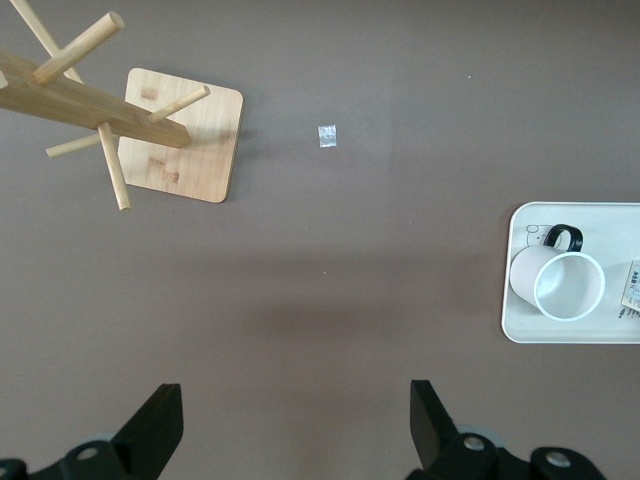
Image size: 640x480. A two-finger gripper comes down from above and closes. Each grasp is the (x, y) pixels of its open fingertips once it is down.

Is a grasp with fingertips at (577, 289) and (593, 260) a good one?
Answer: No

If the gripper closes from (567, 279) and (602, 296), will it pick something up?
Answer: Yes

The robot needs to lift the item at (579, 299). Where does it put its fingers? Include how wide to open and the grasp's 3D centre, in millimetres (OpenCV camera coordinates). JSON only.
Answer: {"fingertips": [[562, 269], [590, 246]], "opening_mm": 49, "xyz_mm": [348, 19, 528]}

